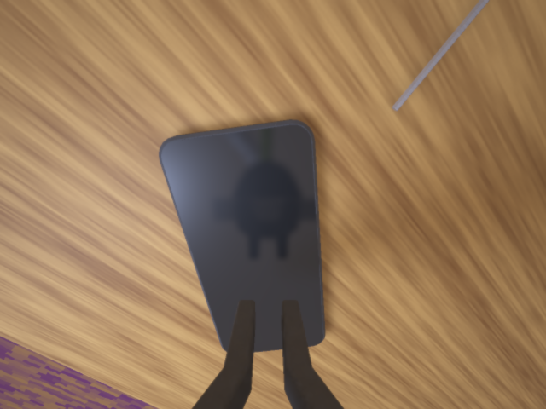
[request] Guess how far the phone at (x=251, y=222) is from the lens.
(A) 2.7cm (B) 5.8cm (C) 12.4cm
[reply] C
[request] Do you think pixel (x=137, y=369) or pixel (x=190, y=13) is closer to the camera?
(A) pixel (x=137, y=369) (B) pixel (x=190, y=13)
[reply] B
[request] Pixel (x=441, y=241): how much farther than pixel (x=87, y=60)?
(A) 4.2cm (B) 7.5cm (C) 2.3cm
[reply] A
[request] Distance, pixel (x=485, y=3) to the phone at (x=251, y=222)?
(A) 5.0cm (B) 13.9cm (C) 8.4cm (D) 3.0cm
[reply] B
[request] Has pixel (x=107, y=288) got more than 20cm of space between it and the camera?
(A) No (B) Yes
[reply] A
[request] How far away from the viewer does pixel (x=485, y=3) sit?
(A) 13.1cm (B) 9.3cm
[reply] B
